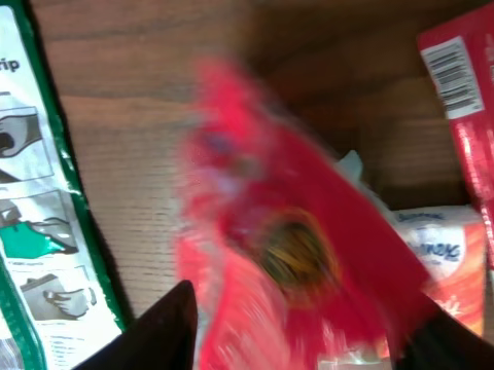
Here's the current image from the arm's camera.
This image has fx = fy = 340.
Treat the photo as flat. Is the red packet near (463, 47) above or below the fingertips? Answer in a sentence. The red packet near (463, 47) appears above the fingertips in the photo.
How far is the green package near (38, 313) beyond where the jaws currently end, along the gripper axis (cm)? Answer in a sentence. The approach-axis offset between the TCP and the green package near (38, 313) is 8.6 centimetres.
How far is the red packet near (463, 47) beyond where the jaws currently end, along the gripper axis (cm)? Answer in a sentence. The approach-axis offset between the TCP and the red packet near (463, 47) is 8.5 centimetres.
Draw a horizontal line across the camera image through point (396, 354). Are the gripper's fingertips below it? No.
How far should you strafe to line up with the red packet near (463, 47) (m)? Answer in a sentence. For the fingers to line up with the red packet near (463, 47), the hand should shift 0.079 metres right.
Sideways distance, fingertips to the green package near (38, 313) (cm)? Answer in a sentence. The lateral shift required before the jaws line up with the green package near (38, 313) is 15.7 centimetres left.
